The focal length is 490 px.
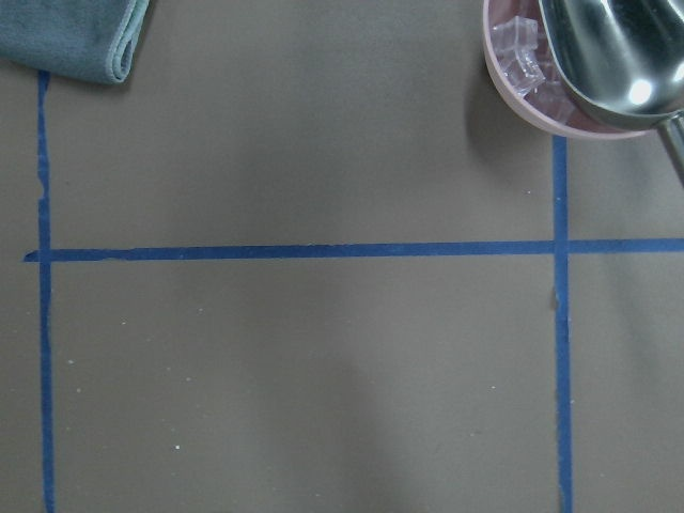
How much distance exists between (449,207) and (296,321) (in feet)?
0.474

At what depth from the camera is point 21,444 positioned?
39.7cm

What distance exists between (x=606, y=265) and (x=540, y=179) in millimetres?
80

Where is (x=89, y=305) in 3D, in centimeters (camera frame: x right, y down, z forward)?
(-20.2, 4.0, 39.2)

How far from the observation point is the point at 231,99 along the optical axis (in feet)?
1.256

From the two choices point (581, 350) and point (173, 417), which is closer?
point (581, 350)

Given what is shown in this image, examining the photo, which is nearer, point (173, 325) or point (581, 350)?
point (581, 350)

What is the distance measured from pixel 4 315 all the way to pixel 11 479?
13.3 cm

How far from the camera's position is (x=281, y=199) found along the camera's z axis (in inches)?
14.97

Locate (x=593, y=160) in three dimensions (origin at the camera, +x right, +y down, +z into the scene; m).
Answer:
(0.184, -0.069, 0.363)

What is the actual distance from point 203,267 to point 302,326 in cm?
9.0

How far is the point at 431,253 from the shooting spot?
14.64 inches

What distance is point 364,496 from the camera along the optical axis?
1.235 feet

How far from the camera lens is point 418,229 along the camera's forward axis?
14.66 inches

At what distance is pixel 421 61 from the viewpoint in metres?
0.372

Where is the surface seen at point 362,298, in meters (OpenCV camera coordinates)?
(0.015, 0.033, 0.376)

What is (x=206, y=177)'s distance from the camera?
1.262 feet

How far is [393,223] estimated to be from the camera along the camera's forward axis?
0.374 m

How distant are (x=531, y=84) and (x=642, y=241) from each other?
144mm

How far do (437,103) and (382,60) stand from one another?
0.053m
